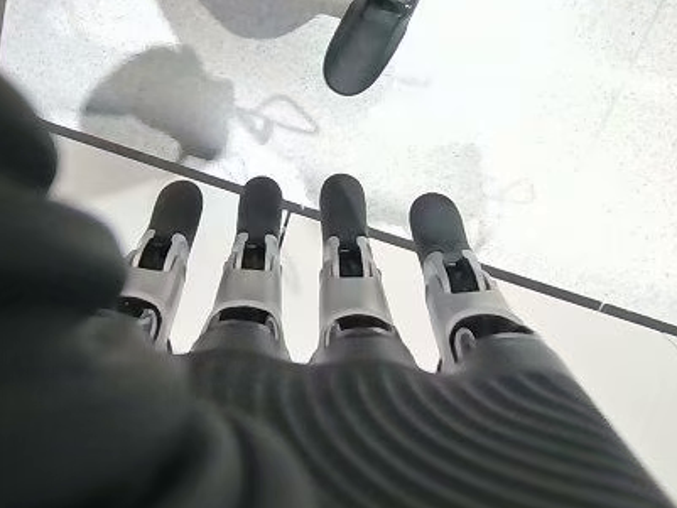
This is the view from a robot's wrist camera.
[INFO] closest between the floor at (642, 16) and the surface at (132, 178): surface at (132, 178)
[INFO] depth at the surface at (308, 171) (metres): 0.585
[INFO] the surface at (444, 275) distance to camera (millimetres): 117
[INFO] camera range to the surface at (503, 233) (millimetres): 621
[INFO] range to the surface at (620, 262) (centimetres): 63.5
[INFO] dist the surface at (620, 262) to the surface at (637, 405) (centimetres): 26.3
